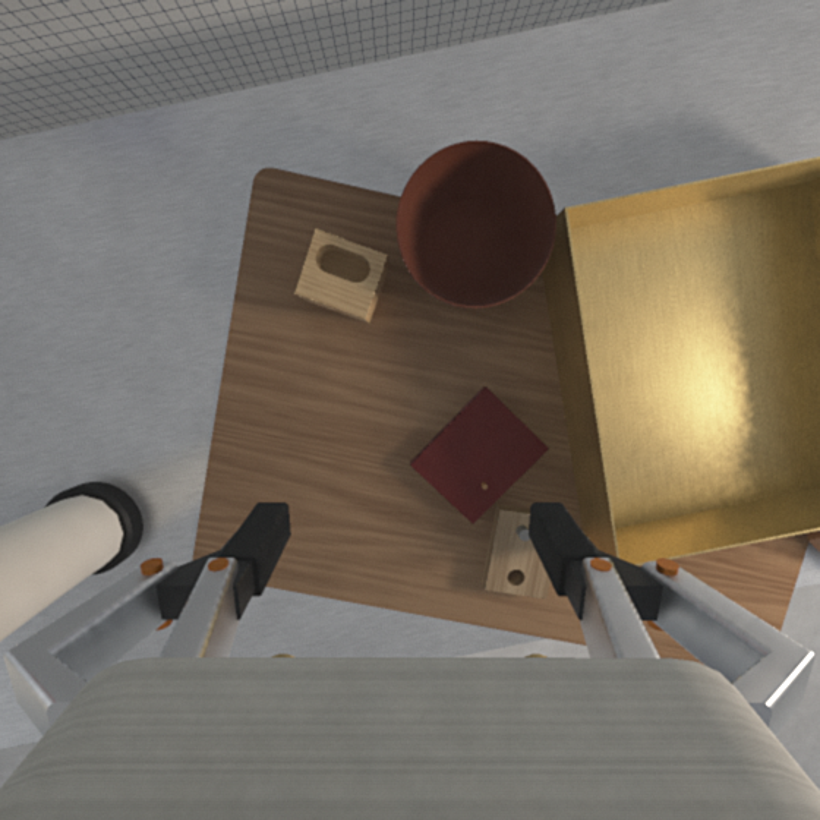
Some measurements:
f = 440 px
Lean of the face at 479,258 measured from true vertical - 90 degrees
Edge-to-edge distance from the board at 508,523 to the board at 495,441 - 0.008 metres
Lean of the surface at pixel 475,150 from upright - 8 degrees
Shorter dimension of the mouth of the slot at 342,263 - 0.024 metres
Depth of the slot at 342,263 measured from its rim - 0.023 metres
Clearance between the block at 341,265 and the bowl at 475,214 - 0.012 metres
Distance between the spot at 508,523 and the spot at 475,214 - 0.300 metres
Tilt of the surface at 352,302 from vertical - 90 degrees
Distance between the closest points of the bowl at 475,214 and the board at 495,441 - 0.079 metres
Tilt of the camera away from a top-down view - 7 degrees
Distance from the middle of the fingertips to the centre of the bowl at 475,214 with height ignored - 0.167 metres
